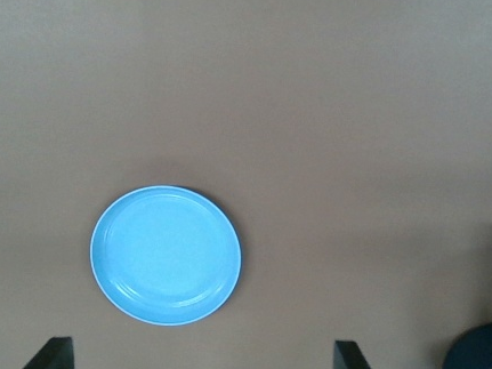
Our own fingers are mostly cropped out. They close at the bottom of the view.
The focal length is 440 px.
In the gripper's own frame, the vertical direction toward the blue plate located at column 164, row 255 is down.
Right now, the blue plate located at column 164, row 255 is 44.6 centimetres from the gripper tips.
